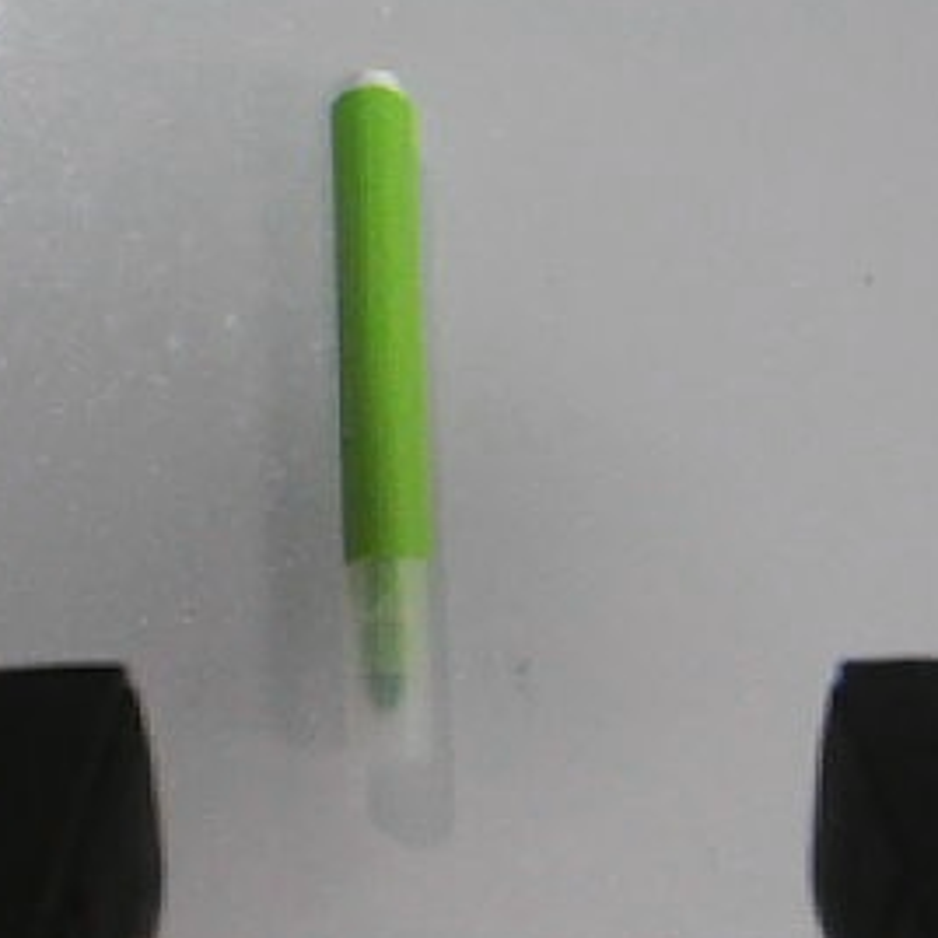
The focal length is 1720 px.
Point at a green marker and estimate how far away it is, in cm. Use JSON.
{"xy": [372, 124], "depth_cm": 33.8}
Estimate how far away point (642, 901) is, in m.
0.304
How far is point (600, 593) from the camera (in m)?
0.322
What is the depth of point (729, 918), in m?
0.304
